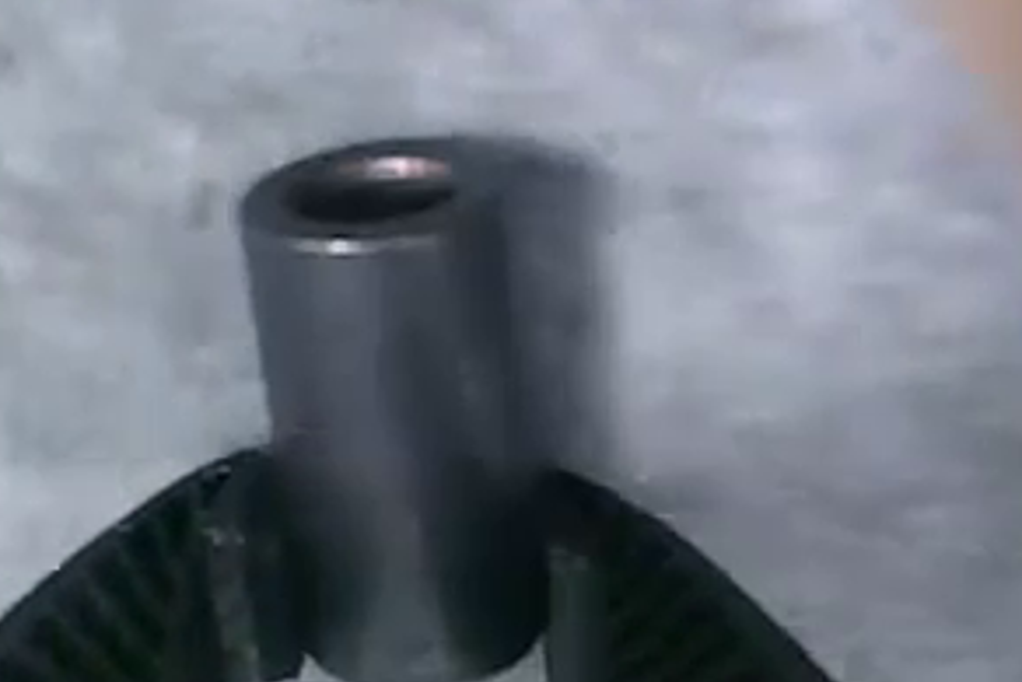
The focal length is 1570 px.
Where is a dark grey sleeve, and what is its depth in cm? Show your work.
Pixel: (383, 389)
Opposite edges: (275, 428), (533, 401)
Size in the image = √((533 - 275)² + (428 - 401)²) = 259 px
Real size ≈ 1.8 cm
Depth = focal length × real size / size in the image = 1570 × 1.8 / 259 = 10.9 cm
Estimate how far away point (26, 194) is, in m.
0.110
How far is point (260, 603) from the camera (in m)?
0.111
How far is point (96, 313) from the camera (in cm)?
11.4
